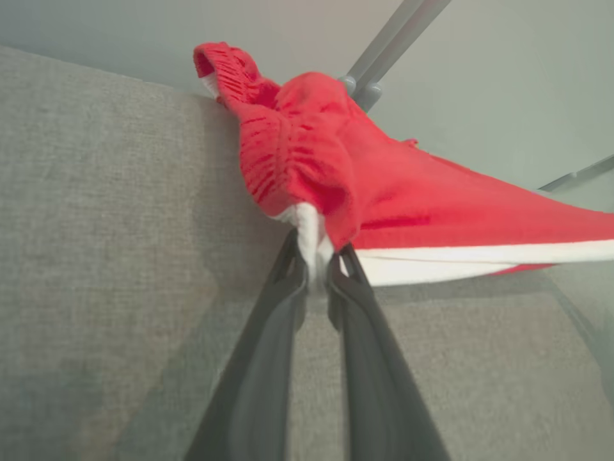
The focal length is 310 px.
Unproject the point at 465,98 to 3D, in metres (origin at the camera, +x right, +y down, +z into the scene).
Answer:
(0.290, -0.242, 0.554)

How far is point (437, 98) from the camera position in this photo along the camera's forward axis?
53.5 centimetres

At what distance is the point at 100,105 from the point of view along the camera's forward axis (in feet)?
0.45

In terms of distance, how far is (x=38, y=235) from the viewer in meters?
0.10

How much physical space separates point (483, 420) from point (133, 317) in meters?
0.18

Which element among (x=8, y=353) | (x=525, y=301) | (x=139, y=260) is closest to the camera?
(x=8, y=353)

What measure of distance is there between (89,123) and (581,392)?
35.5cm

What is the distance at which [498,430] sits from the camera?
16.5cm

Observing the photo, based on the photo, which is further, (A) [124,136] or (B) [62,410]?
(A) [124,136]

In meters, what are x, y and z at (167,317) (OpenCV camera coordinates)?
(-0.050, 0.031, 0.112)

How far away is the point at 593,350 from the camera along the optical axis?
264 millimetres

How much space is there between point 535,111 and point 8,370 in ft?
2.63

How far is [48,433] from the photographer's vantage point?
0.277ft

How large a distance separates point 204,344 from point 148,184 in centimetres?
7.1

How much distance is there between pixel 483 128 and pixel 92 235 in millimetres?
721

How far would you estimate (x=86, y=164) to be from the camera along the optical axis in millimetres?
123

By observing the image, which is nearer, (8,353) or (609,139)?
(8,353)

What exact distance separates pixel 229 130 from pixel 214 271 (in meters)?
0.08

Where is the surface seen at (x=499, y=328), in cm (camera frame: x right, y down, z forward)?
(12.9, 6.5, 20.6)

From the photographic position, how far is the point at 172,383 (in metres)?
0.10

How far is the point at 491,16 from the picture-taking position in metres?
0.42

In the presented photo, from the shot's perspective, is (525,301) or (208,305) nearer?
(208,305)

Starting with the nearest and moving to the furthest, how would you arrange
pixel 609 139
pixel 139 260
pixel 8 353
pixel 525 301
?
pixel 8 353, pixel 139 260, pixel 525 301, pixel 609 139
